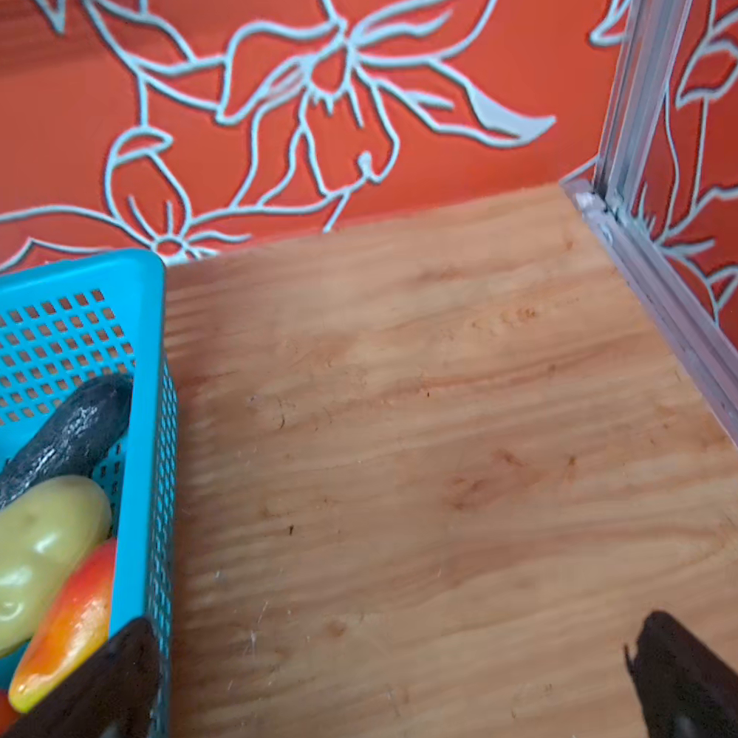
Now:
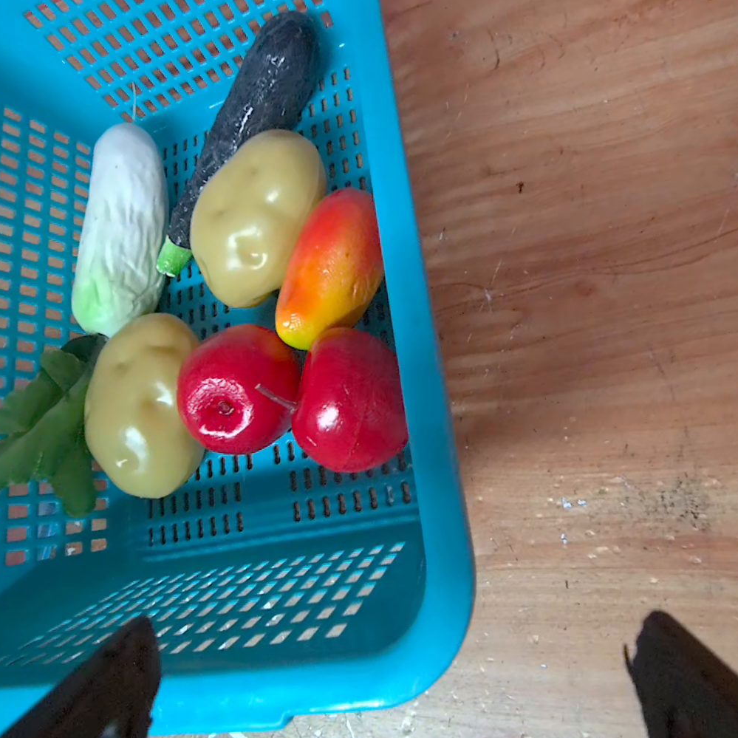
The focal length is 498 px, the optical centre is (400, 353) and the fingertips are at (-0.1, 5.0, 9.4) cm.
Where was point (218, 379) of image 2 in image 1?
out of view
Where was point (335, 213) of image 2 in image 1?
[103, 564]
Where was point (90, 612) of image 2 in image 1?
out of view
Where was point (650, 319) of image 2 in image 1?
[388, 658]
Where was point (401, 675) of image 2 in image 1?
out of view
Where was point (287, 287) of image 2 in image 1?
[36, 641]
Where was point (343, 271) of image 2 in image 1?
[97, 624]
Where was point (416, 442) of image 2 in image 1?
out of view
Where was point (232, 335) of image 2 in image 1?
out of view
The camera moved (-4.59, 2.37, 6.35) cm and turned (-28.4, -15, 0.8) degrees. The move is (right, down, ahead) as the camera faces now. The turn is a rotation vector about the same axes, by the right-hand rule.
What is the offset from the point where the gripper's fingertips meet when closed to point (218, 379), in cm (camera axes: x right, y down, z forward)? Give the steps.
In image 1: out of view, so can't triangulate
Estimated depth ≈ 22.9 cm
Right of the camera = (x − centre x) × depth ÷ focal length = (218 − 400) × 22.9 ÷ 498 = -8.4 cm
Down from the camera = (y − centre y) × depth ÷ focal length = (379 − 353) × 22.9 ÷ 498 = 1.2 cm
From the fingertips = (right, down, depth) − fingertips = (-8.4, 1.2, 22.9) − (-0.1, 5.0, 9.4) = (-8.3, -3.8, 13.5) cm
Between the fingers? no
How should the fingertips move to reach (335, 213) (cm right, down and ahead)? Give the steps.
In image 1: (103, 564)
Lens distortion: small, but non-square pixels can throw off triangulation
Estimated depth ≈ 23.7 cm
Right of the camera ≈ -3.1 cm
Down from the camera ≈ -6.2 cm
From the fingertips = (right, down, depth) − fingertips = (-3.1, -6.2, 23.7) − (-0.1, 5.0, 9.4) = (-3.0, -11.2, 14.3) cm
Between the fingers? no
